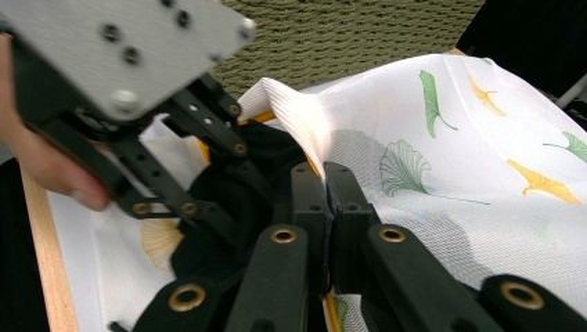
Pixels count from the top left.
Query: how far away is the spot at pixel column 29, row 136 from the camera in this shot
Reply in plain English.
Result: The spot at pixel column 29, row 136 sits about 12.2 cm away.
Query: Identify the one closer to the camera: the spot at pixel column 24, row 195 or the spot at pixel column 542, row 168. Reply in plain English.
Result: Pretty sure it's the spot at pixel column 24, row 195.
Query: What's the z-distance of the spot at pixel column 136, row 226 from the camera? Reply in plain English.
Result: Depth: 20.1 cm.
